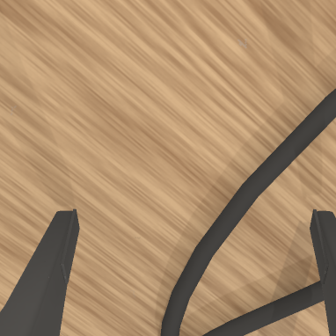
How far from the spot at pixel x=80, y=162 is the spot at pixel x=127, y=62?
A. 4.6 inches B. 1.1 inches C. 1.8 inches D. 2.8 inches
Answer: B
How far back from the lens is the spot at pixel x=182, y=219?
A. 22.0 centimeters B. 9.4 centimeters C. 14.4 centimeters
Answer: C
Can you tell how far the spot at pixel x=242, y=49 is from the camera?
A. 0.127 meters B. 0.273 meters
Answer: A
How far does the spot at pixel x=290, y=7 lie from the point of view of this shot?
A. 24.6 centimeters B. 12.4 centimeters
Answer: B
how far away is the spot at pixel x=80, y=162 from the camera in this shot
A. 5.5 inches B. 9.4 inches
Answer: A
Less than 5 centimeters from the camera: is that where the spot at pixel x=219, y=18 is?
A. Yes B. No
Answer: B
